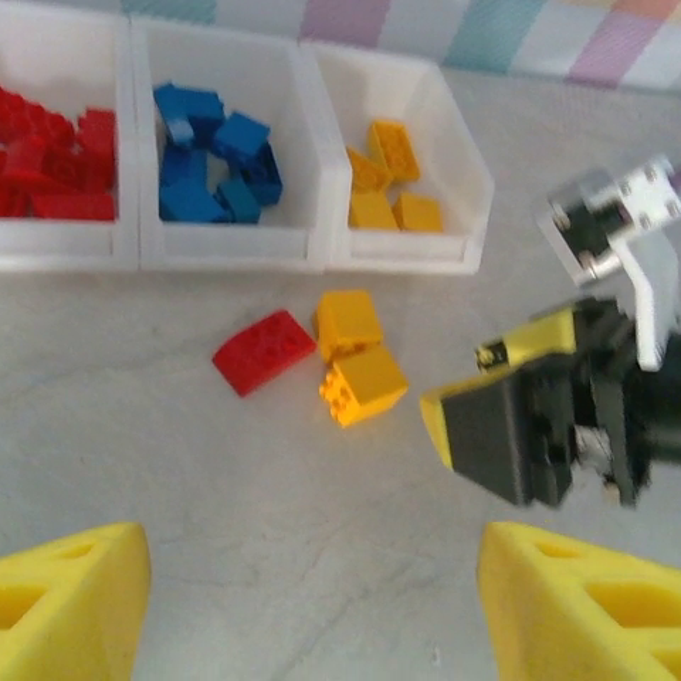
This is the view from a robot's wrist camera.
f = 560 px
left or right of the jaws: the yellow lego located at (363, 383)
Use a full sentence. From the hand's current position, the yellow lego located at (363, 383) is to the right.
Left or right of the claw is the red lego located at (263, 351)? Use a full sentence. With the gripper as reference, the red lego located at (263, 351) sits to the left.
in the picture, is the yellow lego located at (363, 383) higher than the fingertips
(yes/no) Yes.
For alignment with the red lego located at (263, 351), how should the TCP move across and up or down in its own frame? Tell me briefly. It's 2.8 cm left and 8.1 cm down.
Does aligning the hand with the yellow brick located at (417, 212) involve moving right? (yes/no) Yes
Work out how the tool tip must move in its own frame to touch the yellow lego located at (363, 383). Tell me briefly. Shift 3.2 cm right, 9.6 cm down and 22.0 cm forward.
